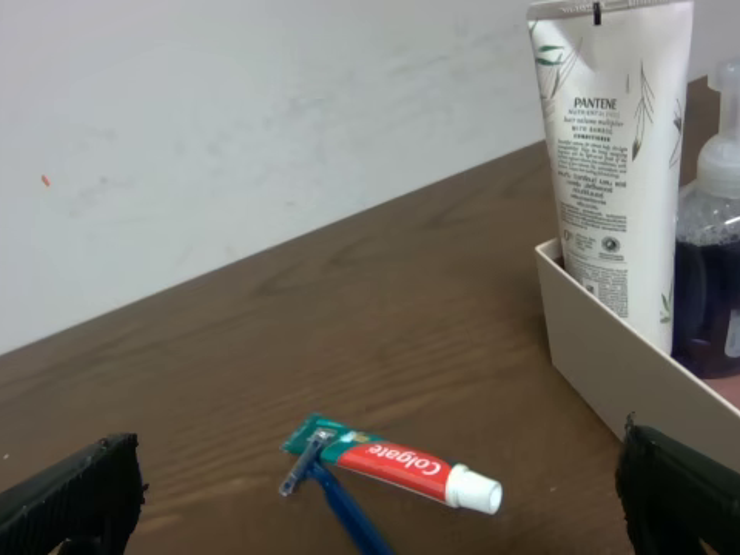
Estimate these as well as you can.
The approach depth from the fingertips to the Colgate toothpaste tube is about 14.8 cm.
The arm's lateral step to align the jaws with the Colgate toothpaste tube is 0.7 cm left.
